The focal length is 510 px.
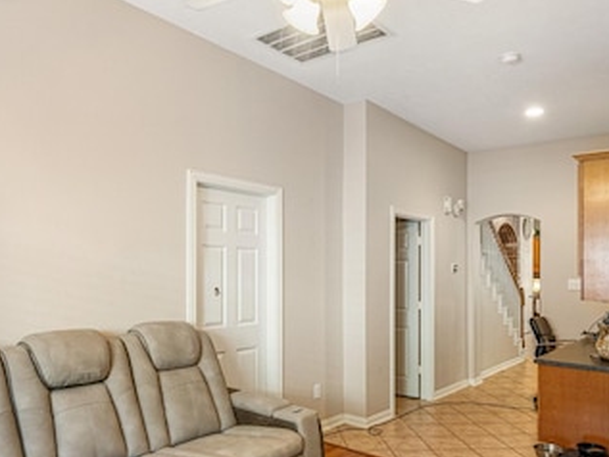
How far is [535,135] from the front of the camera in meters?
5.91

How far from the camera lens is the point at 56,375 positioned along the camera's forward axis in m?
2.40

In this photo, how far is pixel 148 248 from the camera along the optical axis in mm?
3241

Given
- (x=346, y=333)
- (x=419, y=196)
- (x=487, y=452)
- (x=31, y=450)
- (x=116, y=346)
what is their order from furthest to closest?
(x=419, y=196), (x=346, y=333), (x=487, y=452), (x=116, y=346), (x=31, y=450)

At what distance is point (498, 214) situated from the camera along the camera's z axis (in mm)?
6461

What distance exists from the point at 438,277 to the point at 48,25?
14.4 feet

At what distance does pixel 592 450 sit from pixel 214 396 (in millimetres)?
2696

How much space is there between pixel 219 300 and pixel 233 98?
4.87ft

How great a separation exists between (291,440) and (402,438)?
195cm

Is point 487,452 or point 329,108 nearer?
point 487,452

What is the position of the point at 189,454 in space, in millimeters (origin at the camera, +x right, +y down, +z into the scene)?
(-571, 1123, 2428)

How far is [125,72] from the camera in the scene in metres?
3.22

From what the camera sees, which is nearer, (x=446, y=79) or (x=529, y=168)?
(x=446, y=79)

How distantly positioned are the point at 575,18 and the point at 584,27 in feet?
0.55

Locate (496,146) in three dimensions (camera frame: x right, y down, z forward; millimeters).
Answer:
(2377, -971, 6448)

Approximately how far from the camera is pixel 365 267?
4.63 meters

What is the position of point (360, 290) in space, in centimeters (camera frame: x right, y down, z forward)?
(50, 59, 459)

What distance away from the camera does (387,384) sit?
4.81 metres

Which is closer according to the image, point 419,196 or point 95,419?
point 95,419

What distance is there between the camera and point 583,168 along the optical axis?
4481mm

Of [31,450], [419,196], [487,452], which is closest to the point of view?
[31,450]

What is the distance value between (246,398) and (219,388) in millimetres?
175

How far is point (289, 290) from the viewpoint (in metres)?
4.23
